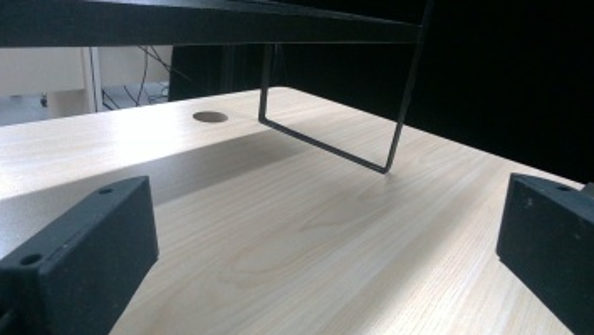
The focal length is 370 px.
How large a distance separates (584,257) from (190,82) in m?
1.758

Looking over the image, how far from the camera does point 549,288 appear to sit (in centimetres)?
7.9

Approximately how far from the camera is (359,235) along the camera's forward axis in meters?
0.310

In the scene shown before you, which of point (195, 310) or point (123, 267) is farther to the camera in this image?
point (195, 310)

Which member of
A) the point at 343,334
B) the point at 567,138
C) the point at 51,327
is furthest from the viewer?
the point at 567,138

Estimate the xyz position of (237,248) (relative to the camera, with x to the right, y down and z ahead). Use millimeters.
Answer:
(-44, 60, 273)

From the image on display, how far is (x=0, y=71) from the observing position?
1325 mm

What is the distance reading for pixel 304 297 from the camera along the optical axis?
0.784 ft

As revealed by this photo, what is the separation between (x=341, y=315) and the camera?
22.6cm

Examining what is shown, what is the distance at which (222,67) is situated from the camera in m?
1.561

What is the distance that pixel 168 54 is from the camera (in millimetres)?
1777

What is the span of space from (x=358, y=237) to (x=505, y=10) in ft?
3.101

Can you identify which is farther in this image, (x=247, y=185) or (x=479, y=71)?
(x=479, y=71)

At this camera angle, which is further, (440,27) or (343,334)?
(440,27)

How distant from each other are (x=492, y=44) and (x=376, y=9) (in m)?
0.390

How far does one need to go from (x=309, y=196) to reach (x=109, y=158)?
0.685 feet

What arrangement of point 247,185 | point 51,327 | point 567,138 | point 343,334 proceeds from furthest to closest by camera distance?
point 567,138 → point 247,185 → point 343,334 → point 51,327

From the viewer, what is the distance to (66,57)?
1.471 m

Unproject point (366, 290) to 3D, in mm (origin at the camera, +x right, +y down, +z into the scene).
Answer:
(47, 84, 250)

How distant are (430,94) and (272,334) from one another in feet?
3.462

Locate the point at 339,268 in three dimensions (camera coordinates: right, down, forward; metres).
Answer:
(0.031, 0.074, 0.268)

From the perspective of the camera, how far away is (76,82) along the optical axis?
5.041 feet

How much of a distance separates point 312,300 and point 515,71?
0.988 metres
